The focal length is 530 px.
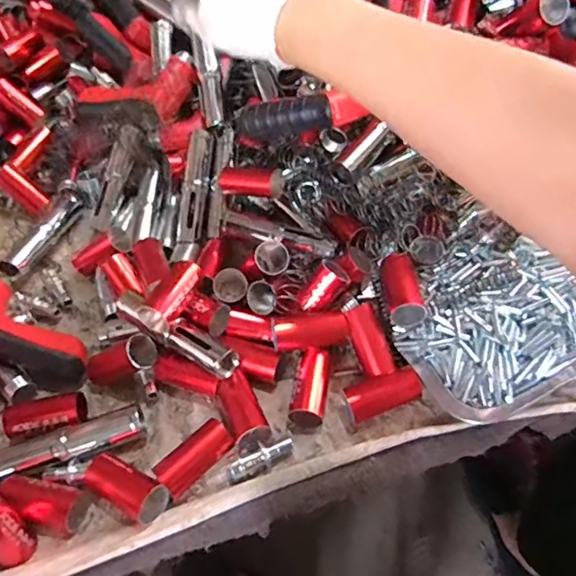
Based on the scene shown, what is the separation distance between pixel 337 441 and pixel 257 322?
0.125 meters

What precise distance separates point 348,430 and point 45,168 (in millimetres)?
480

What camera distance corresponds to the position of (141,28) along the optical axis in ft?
2.039

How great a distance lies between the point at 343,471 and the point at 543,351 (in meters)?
0.189

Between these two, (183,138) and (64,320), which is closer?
(64,320)

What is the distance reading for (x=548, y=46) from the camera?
492 millimetres

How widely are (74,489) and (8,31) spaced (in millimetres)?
590

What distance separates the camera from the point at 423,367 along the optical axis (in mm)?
438

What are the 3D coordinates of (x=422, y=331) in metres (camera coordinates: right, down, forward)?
(0.115, 0.037, 0.450)

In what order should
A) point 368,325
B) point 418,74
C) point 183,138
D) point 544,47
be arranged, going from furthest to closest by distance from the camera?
1. point 183,138
2. point 544,47
3. point 368,325
4. point 418,74

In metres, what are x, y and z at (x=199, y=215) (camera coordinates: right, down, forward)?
(-0.094, -0.078, 0.562)

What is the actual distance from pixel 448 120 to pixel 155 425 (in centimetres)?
33.5

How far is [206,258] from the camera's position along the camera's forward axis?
21.86 inches

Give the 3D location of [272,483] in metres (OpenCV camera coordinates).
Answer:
(-0.012, 0.151, 0.406)

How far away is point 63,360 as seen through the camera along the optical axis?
462 mm

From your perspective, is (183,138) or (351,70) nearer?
(351,70)

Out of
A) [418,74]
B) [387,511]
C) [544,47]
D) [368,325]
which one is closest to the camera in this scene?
[418,74]

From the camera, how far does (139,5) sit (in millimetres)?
638

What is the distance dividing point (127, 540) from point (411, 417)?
237 mm

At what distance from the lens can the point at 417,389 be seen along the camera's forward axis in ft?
1.401

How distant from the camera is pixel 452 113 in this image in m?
0.260

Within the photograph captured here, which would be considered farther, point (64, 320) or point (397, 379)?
point (64, 320)

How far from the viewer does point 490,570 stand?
0.874 meters
